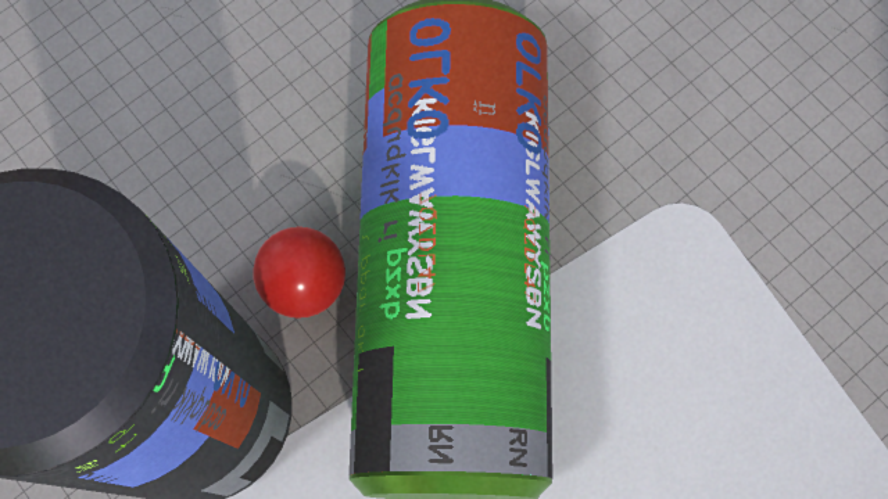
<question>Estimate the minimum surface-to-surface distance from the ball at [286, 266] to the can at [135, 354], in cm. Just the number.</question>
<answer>0.8</answer>
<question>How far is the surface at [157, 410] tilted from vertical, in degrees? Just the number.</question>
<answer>0</answer>
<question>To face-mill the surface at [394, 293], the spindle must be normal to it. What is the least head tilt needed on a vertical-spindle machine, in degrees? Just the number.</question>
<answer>34</answer>
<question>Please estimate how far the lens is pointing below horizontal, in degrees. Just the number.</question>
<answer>74</answer>
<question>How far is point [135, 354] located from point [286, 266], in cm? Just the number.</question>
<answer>11.7</answer>
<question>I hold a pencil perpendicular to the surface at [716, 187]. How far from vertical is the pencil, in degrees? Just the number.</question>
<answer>0</answer>
